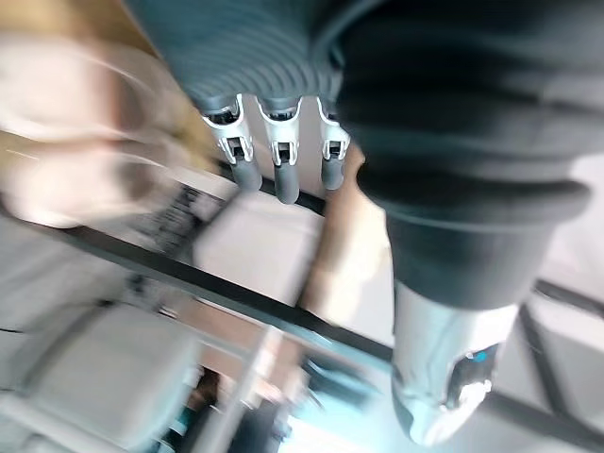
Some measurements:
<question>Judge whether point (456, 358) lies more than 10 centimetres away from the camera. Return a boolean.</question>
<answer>false</answer>
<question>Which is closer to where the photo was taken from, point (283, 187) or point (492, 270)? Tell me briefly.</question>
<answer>That's point (492, 270).</answer>
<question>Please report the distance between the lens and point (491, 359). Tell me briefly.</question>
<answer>The camera is 6.8 centimetres from point (491, 359).</answer>
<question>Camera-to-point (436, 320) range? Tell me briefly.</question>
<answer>About 6.8 centimetres from the camera.</answer>
